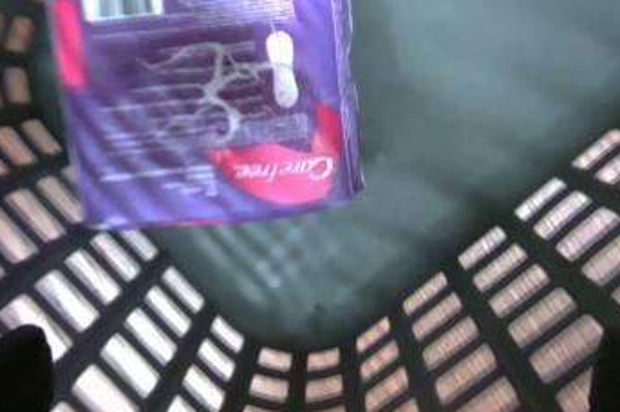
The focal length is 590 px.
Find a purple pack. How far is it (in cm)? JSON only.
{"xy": [203, 29], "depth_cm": 24.3}
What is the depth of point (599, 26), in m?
0.29
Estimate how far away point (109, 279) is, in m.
0.25
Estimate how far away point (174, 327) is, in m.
0.26
